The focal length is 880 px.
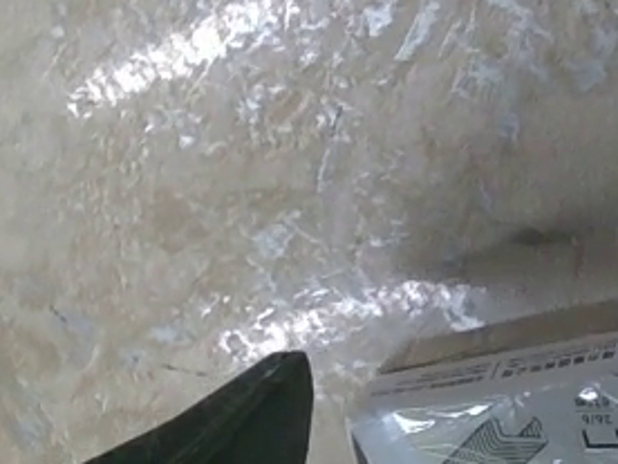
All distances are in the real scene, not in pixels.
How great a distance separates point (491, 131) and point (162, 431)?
0.07 metres

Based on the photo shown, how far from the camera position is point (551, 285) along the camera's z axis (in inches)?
6.02

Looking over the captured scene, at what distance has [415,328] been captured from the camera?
169 mm

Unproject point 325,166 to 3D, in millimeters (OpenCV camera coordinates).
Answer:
(4, -12, 165)

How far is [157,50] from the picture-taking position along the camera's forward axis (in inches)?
6.80

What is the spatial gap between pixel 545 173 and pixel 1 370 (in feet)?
0.48

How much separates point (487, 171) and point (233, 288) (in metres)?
0.06

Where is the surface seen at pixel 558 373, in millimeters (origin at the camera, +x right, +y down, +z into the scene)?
(41, 23, 141)

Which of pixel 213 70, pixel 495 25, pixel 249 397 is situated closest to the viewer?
pixel 249 397

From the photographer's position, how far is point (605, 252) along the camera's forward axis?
0.15m

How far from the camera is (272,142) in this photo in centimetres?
16.9

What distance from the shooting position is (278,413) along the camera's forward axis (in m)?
0.13

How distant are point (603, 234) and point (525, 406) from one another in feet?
0.11

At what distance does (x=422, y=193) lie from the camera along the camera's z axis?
15.8cm

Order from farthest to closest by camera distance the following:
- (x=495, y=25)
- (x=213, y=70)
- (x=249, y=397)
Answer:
(x=213, y=70)
(x=495, y=25)
(x=249, y=397)

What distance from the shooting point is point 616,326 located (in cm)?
15.0

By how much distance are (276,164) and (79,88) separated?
43 mm

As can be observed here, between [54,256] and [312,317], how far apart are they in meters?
0.06

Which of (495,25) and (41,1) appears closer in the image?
(495,25)

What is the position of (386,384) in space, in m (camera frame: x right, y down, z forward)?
(0.015, 0.029, 0.167)

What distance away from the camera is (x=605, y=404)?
0.13m

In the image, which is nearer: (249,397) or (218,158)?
(249,397)
